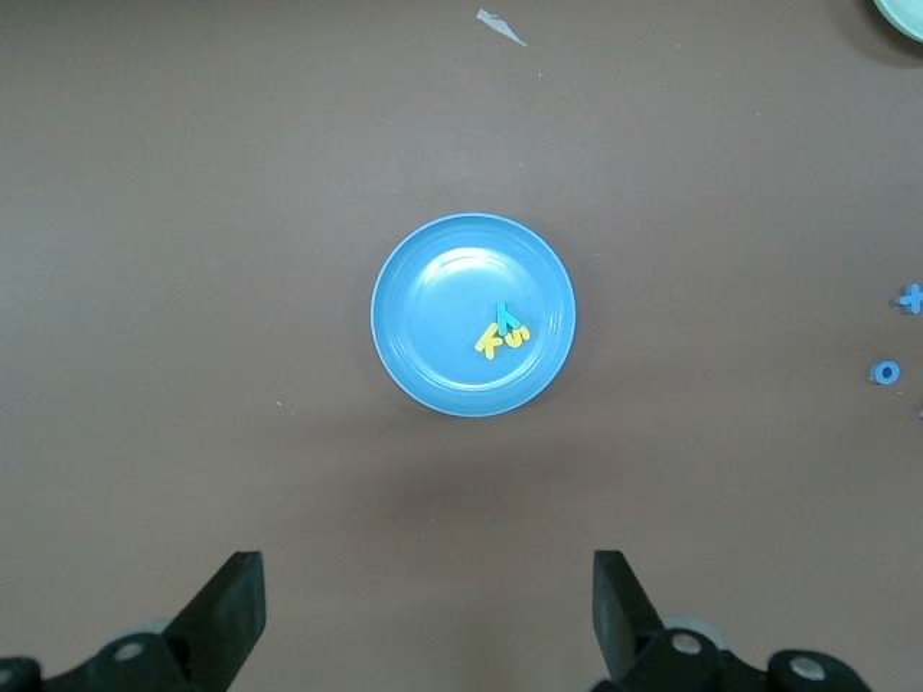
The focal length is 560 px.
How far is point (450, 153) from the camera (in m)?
0.545
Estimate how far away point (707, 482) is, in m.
0.588
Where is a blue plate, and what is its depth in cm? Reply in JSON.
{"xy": [472, 299], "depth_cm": 55.7}
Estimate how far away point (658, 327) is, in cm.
56.7
